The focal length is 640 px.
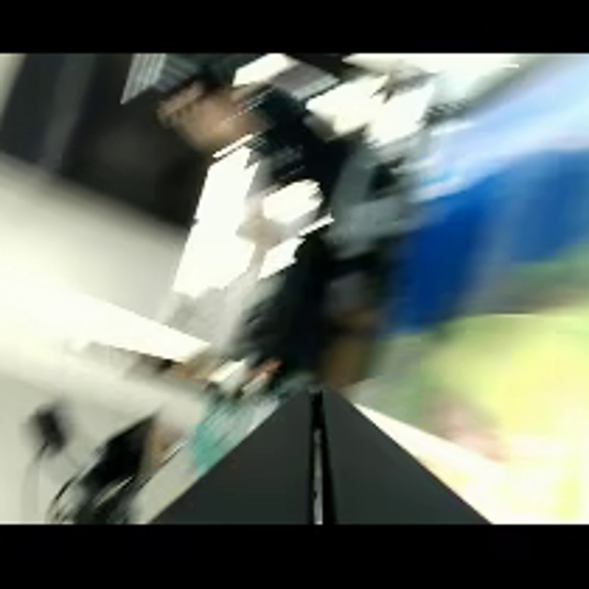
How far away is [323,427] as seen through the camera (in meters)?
0.14

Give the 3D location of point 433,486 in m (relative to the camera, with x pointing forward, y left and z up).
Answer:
(0.111, -0.024, -0.033)

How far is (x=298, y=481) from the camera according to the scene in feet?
0.38

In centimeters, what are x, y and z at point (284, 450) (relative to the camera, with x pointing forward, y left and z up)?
(12.4, 0.2, -3.0)

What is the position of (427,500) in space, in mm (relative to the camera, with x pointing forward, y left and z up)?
(105, -22, -34)

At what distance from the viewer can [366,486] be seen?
11.0 centimetres

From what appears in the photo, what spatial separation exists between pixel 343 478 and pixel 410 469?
0.01 meters

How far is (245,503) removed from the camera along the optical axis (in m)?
0.10

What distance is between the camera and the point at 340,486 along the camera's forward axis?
116 millimetres

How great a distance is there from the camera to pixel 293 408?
0.481 feet

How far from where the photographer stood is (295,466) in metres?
0.12

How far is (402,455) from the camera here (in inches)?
4.86

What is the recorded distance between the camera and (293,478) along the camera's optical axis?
0.371ft
